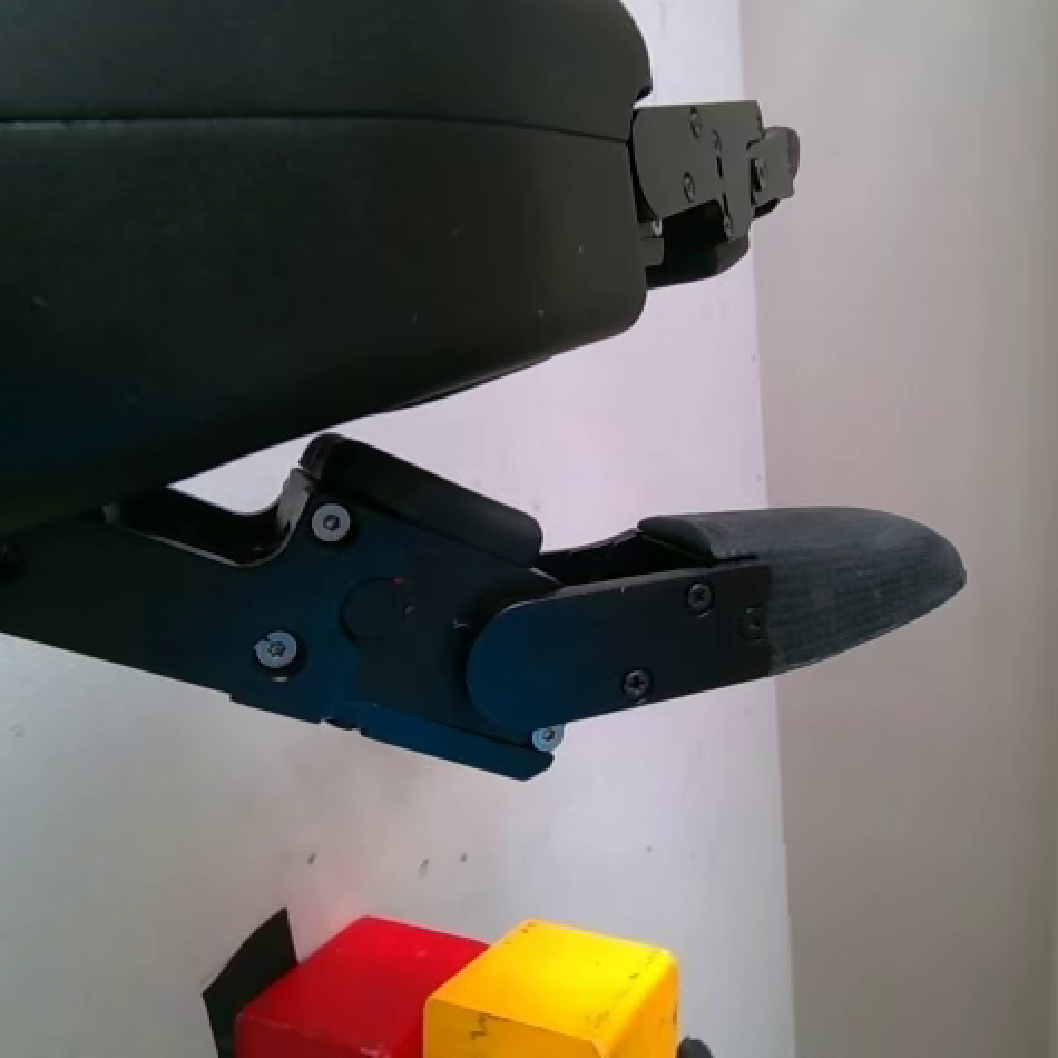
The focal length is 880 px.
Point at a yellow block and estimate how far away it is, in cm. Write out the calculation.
Position in the image: (551, 992)
Endpoints: (439, 990), (676, 990)
Size in pixels = 676 - 439 = 237 px
Real size ≈ 5.7 cm
Distance = focal length * real size / size in pixels = 880 * 5.7 / 237 = 21.2 cm
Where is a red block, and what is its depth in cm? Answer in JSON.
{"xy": [353, 1001], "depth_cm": 20.5}
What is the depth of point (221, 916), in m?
0.203
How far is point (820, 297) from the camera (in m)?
0.554
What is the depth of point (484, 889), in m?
0.302
